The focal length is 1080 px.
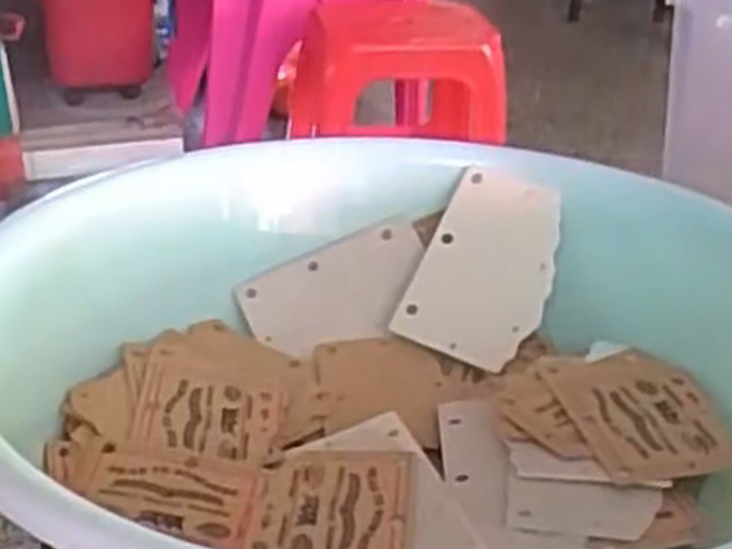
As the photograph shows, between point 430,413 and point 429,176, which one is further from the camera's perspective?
point 429,176

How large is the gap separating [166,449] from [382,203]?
0.548ft

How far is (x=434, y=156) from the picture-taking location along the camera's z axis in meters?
0.49

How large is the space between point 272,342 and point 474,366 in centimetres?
8.9

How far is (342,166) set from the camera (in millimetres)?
485

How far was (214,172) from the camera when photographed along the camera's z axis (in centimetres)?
47.1

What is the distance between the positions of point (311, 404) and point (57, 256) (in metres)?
0.12

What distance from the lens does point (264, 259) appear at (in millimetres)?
488

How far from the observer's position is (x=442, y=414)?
0.42m

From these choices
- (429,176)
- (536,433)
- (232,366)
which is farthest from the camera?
(429,176)

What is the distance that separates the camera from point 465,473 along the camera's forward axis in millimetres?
382

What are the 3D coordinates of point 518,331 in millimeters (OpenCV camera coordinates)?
(64, 24, 458)

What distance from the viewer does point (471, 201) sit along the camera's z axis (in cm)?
48.3

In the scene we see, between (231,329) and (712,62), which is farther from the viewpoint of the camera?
(712,62)

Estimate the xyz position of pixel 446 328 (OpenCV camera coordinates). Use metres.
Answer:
(0.034, 0.023, 0.462)

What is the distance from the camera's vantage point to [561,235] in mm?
470

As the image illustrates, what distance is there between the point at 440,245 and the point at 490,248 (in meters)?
0.02

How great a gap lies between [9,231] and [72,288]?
50 millimetres

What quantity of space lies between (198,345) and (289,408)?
0.179ft

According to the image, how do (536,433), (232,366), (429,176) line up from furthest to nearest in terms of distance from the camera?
(429,176)
(232,366)
(536,433)

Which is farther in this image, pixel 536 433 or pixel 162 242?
pixel 162 242

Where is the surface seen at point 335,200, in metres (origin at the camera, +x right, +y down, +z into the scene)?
(-0.014, -0.033, 0.490)

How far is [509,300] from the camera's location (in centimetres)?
45.8
